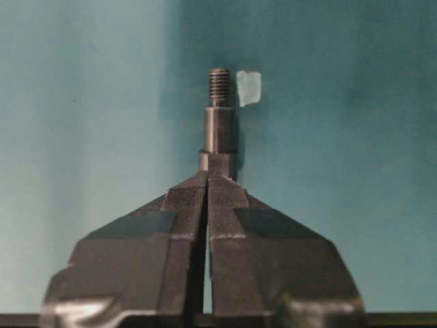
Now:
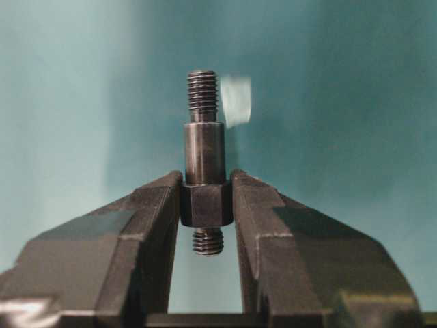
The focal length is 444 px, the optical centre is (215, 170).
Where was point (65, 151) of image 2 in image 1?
[103, 120]
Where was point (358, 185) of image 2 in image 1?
[344, 159]
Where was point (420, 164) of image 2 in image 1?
[396, 144]
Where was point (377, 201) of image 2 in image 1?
[360, 173]
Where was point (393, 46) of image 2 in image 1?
[381, 45]
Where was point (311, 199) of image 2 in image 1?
[305, 168]
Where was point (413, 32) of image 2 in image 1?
[398, 34]
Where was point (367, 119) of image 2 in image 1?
[355, 105]
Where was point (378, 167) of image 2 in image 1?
[362, 144]
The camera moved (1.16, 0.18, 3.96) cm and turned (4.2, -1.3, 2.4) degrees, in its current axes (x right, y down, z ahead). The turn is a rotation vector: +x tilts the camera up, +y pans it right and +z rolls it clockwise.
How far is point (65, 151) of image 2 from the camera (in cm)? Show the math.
Match in image 1: (103, 120)
Lens distortion: small
Corrected for the turn = (103, 120) rotated by (-4.2, 1.3, -2.4) degrees = (113, 157)
Parallax in x = 113 − 65 = 48 px
Pixels from centre = 113 − 215 = -102 px
Depth = (focal length × move right − pixels from centre × move ahead) ÷ parallax = (444 × 1.16 − (-102) × 3.96) ÷ 48 = (515.04 − (-403.92)) ÷ 48 = 918.96 ÷ 48 = 19.1 cm
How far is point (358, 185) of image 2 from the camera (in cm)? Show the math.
Match in image 1: (344, 159)
Lens distortion: small
Corrected for the turn = (344, 159) rotated by (-4.2, 1.3, -2.4) degrees = (355, 186)
Parallax in x = 355 − 358 = -3 px, too small to triangulate
Depth by eye ≈ 19.3 cm
